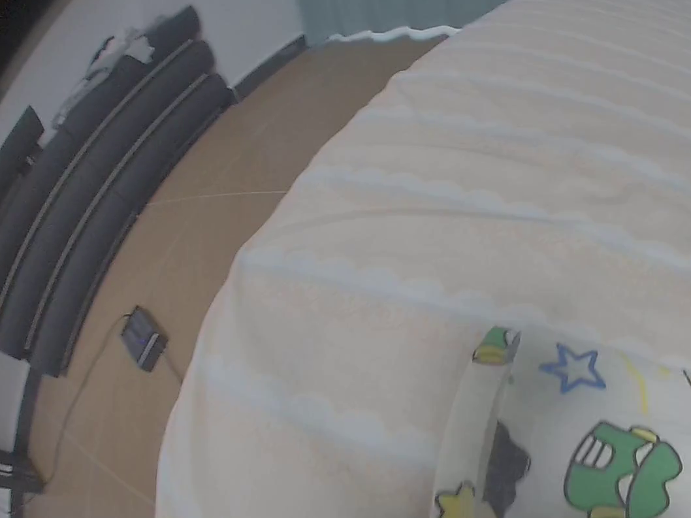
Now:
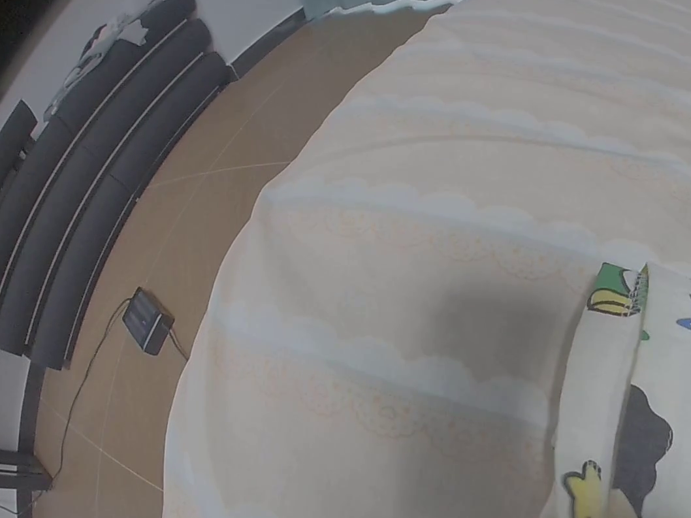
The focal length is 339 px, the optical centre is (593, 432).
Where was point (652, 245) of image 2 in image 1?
[544, 305]
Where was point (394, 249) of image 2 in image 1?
[333, 317]
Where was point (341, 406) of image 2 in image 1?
[289, 447]
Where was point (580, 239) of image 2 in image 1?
[480, 305]
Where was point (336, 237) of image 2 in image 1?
[290, 305]
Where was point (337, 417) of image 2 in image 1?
[286, 456]
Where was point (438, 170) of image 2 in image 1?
[372, 244]
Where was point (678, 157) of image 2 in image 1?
[586, 215]
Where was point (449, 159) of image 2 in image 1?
[381, 233]
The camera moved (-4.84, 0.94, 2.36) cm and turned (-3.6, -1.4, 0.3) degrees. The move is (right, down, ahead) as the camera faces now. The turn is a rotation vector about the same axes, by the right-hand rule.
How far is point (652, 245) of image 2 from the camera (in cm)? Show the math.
In image 1: (544, 305)
Lens distortion: too large to triangulate
Depth by eye ≈ 14.2 cm
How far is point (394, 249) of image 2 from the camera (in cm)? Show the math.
In image 1: (333, 317)
Lens distortion: too large to triangulate
Depth by eye ≈ 12.0 cm
